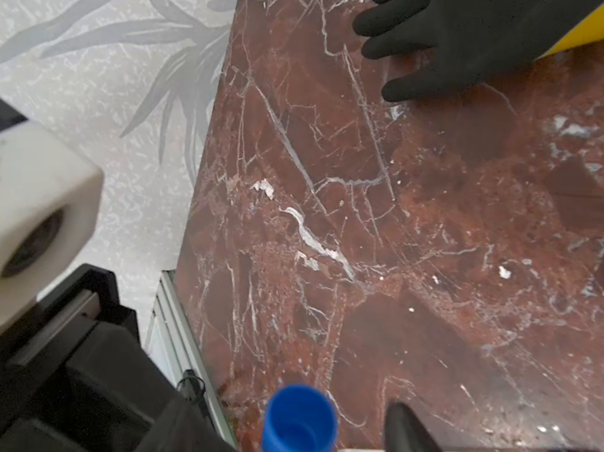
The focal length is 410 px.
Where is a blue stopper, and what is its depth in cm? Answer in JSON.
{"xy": [299, 435], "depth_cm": 8.5}
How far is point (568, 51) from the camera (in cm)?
19.5
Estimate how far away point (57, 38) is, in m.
0.557
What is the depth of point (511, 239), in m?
0.207
